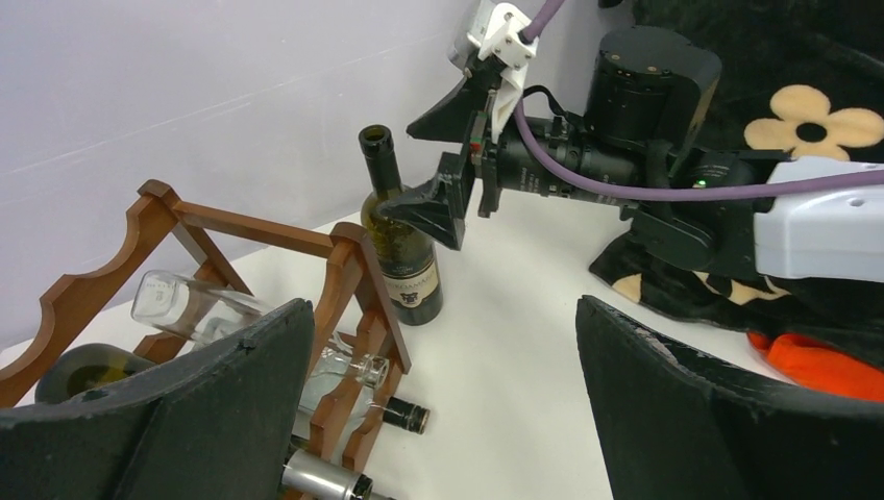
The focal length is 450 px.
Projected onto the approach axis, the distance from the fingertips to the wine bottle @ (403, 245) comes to 22.9 centimetres.
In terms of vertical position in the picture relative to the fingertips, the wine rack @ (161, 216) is further up.
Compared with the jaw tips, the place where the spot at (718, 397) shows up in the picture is lower.
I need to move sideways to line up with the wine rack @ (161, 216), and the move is 26.6 centimetres to the left.
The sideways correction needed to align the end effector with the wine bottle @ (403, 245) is 4.5 centimetres to the left.
